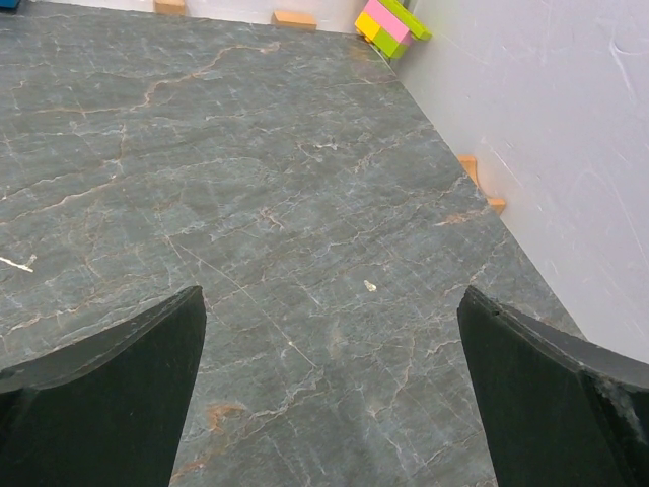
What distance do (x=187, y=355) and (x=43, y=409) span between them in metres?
0.062

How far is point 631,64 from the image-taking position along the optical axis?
0.306 metres

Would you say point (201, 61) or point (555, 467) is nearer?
point (555, 467)

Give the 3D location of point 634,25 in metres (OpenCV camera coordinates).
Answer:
(0.220, -0.154, 0.302)

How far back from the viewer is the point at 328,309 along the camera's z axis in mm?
275

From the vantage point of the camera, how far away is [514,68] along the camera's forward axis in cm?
40.5

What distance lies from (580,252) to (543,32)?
7.54 inches

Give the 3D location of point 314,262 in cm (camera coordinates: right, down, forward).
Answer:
(-0.6, 1.3, 29.7)

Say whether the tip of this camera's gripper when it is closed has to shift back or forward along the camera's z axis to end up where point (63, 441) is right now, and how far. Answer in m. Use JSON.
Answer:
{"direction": "back", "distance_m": 0.077}

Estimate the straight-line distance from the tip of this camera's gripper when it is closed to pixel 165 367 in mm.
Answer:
58

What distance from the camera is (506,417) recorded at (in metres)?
0.106

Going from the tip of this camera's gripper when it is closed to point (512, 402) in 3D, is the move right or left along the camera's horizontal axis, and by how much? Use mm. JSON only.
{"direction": "right", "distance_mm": 42}

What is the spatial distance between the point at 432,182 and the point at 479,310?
0.277 m

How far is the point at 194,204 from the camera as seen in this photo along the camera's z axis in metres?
0.306

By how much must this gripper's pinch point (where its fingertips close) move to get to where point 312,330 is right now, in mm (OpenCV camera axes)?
(-9, 35, 113)

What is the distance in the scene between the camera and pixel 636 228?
0.313 metres

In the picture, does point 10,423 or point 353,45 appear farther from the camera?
point 353,45

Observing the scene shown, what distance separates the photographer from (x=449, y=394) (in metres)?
0.255

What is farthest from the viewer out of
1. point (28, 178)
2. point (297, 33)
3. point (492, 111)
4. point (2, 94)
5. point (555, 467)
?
point (297, 33)

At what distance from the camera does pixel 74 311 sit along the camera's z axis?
9.32 inches

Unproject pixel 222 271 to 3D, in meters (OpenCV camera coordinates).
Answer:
(-0.063, 0.017, 0.275)

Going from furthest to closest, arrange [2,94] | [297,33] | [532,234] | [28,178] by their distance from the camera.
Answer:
1. [297,33]
2. [532,234]
3. [2,94]
4. [28,178]

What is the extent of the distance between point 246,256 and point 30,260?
4.78 inches

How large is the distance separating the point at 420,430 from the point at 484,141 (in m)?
0.321

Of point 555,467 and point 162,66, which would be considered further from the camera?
point 162,66

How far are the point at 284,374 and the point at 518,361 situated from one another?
0.162 meters

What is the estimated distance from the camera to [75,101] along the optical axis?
13.66 inches
